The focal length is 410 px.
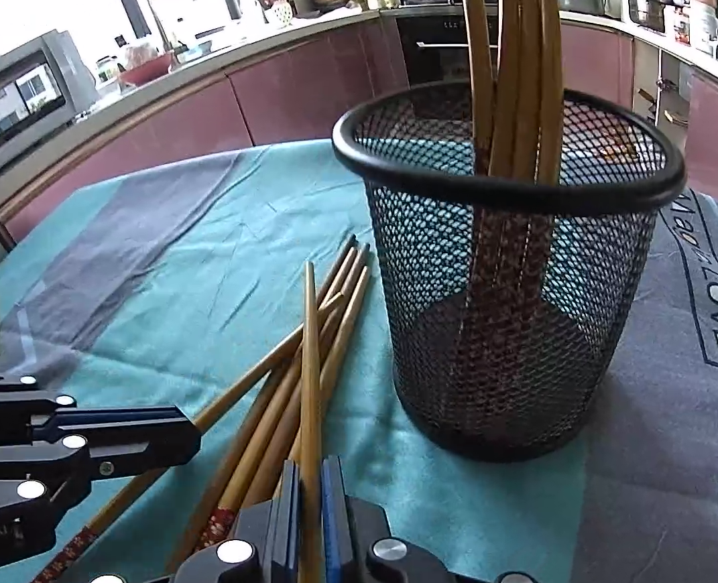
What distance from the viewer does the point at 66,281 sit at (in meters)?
0.275

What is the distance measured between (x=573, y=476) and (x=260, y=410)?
11.5cm

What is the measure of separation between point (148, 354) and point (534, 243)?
185 millimetres

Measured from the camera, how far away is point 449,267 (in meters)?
0.088

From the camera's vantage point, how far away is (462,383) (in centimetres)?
10.9

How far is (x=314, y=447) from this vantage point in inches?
4.75

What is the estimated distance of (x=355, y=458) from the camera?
0.131m

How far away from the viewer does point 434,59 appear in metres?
1.987

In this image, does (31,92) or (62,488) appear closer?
(62,488)

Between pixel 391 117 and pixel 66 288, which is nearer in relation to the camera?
pixel 391 117

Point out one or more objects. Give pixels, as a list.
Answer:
- black wire-mesh cup [606,310]

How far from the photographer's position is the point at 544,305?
0.278 feet

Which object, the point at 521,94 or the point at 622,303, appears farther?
the point at 521,94

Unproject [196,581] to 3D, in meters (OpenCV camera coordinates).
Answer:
(-0.028, 0.051, 0.055)

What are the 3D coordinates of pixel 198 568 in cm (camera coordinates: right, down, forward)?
(-2.9, 5.0, 5.9)

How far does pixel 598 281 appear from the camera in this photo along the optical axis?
81 mm

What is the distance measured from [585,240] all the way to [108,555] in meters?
0.177
